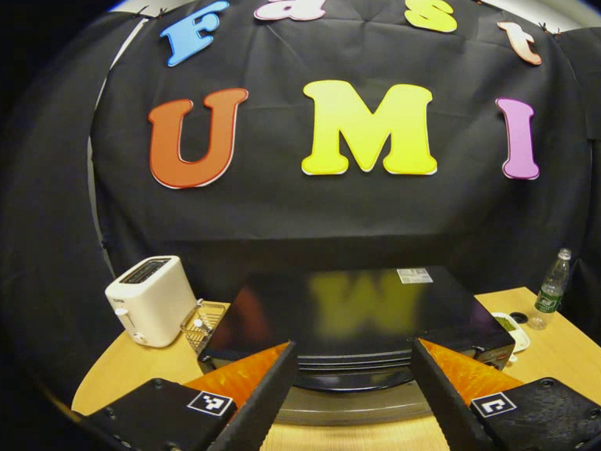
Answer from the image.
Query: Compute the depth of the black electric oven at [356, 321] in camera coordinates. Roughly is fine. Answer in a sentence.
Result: The camera is 24cm from the black electric oven at [356, 321].
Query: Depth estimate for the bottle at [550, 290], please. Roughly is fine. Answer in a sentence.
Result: I'd estimate 28cm.
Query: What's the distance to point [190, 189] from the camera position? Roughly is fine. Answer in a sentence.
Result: I'd say 58cm.
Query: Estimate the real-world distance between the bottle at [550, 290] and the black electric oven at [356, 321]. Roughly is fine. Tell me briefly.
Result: Approximately 42cm.
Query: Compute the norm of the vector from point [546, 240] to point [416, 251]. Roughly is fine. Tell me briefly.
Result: Around 48cm.
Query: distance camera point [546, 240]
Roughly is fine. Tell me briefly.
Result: About 49cm.
